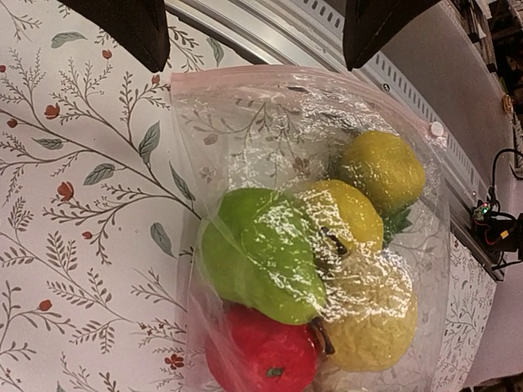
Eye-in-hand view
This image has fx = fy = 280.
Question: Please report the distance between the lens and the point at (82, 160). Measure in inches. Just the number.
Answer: 6

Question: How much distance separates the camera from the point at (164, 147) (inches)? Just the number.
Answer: 7

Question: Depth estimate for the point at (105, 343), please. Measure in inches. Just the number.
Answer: 6

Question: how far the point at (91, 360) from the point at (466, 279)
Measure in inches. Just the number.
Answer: 21

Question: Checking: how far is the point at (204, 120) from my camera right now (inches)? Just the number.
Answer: 8

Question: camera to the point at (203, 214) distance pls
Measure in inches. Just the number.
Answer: 8

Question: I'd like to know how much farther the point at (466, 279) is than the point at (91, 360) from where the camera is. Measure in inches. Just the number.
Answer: 9

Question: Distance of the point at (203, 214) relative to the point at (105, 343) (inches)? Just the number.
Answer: 5

